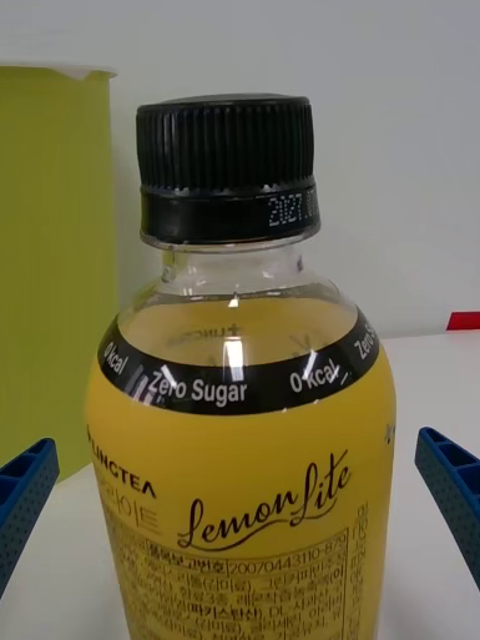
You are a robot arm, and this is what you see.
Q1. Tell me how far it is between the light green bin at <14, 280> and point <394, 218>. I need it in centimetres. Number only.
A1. 31.1

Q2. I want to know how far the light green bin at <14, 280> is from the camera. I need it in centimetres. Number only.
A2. 23.7

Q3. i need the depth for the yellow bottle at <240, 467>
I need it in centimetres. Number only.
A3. 7.6

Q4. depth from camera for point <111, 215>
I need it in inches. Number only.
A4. 11.5

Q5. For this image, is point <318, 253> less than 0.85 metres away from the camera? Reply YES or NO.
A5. YES.

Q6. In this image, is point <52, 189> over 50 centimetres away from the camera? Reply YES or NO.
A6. NO.

